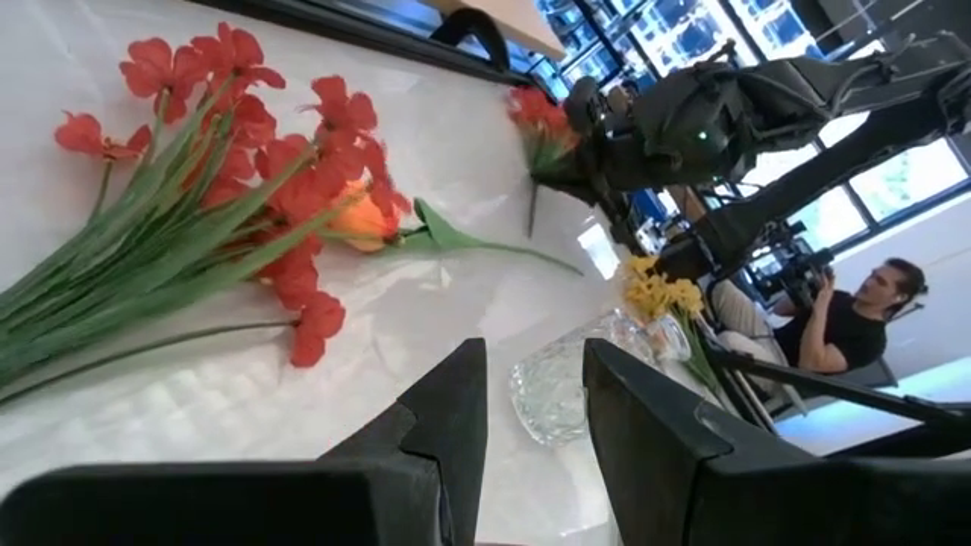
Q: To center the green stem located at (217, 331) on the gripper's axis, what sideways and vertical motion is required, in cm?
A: 12.5 cm left / 3.6 cm down
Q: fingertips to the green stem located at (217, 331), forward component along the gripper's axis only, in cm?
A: approximately 8.9 cm
